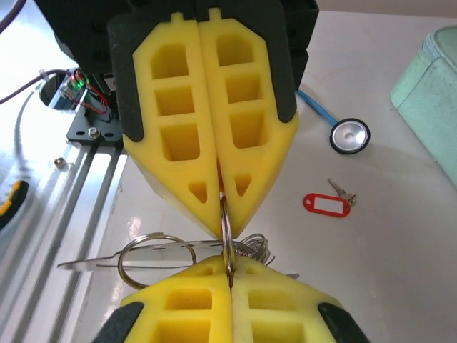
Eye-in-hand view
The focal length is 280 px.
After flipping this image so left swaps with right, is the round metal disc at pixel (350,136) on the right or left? Left.
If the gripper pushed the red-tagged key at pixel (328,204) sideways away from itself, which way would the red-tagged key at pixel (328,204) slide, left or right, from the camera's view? Right.
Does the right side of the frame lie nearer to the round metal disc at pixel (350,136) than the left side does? Yes.
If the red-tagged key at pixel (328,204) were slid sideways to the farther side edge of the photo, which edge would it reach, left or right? Left.
